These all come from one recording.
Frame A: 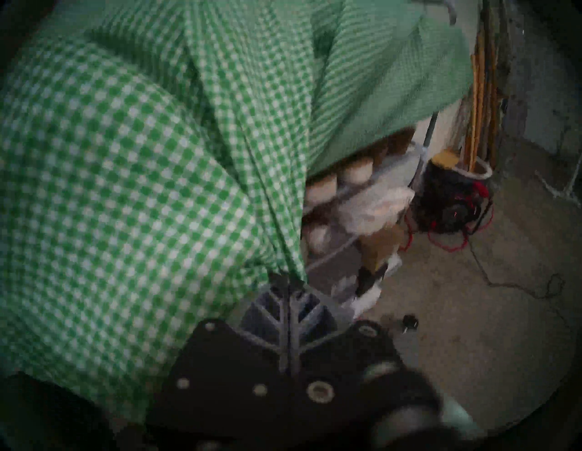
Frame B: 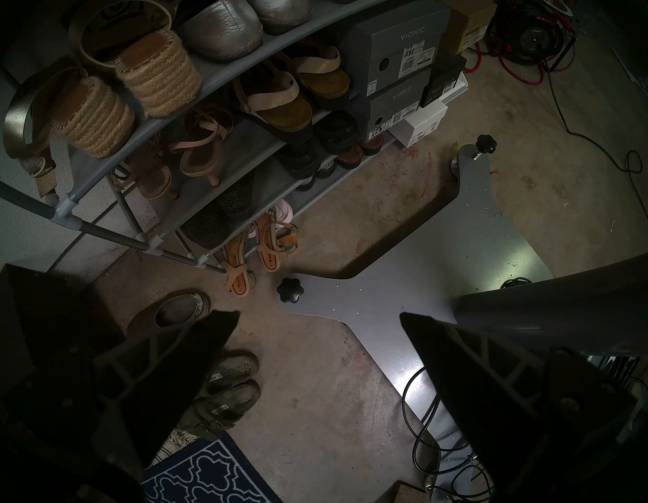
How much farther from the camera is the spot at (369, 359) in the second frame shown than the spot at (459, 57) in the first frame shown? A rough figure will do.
390 millimetres
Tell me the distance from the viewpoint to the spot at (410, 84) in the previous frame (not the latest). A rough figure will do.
285 millimetres
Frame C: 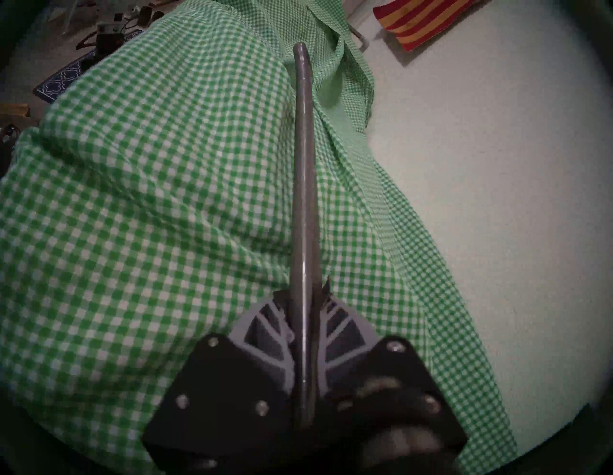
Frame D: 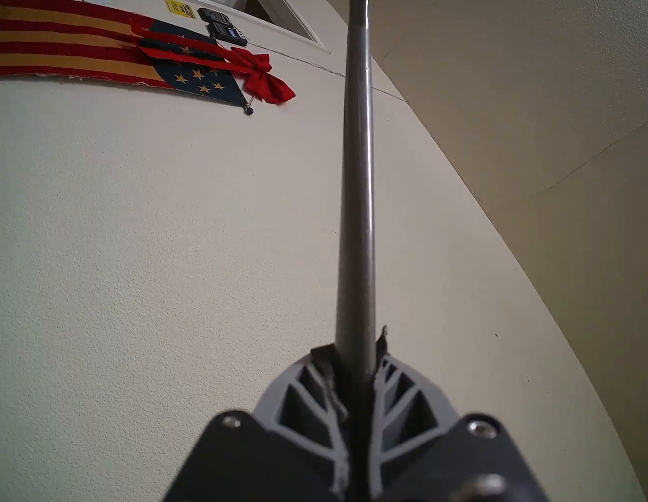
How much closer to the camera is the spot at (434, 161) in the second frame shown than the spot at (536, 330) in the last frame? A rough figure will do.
631 millimetres
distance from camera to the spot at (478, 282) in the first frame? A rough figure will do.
940 millimetres
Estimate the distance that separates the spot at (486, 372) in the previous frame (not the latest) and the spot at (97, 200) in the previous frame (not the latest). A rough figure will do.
274 millimetres
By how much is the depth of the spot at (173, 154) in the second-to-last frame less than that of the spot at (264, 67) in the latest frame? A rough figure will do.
989 millimetres
